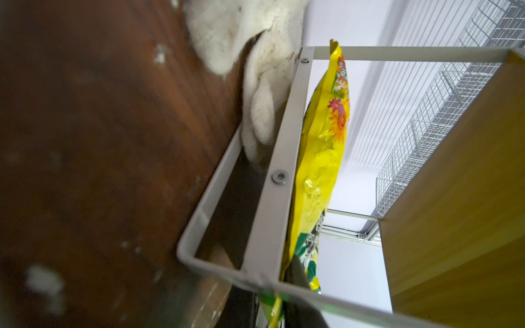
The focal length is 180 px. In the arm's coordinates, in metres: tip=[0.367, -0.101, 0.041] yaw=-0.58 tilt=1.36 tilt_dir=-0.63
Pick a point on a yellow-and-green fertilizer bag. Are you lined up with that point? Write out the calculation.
Yellow-and-green fertilizer bag: at (323, 134)
Spot straight below the gripper: (218, 255)
Gap right in the image ≈ 0.037 m
Gap up in the image ≈ 0.055 m
Image right, in the arm's axes = (cos(yaw), sin(yaw)) = (cos(-0.58), sin(-0.58)) = (0.836, -0.548)
Image up, in the arm's axes = (-sin(yaw), cos(yaw)) = (0.548, 0.836)
Move = gap right * image right + gap up * image up = 0.037 * (0.836, -0.548) + 0.055 * (0.548, 0.836) = (0.061, 0.026) m
New position = tip + move = (0.367, -0.101) + (0.061, 0.026) = (0.428, -0.075) m
Length of the move = sqrt(0.061^2 + 0.026^2) = 0.066 m
Lined up (within 0.02 m)? 0.066 >= 0.02, so no
